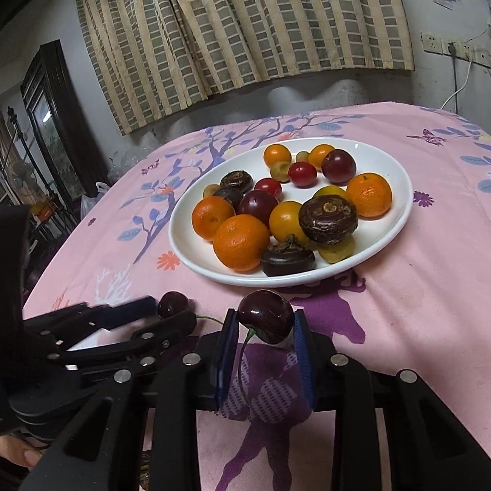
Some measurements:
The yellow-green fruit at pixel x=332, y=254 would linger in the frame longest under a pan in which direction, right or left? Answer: Right
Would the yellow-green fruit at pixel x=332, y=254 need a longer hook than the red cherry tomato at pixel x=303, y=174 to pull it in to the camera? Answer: No
